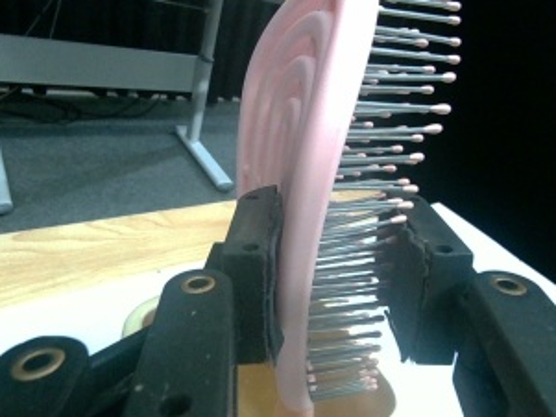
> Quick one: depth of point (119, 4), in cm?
157.6
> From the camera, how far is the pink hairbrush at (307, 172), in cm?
7.5
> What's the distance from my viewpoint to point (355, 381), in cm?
9.3
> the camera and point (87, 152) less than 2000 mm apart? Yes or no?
Yes
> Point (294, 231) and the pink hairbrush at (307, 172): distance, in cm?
1.2
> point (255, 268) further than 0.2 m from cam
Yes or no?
No
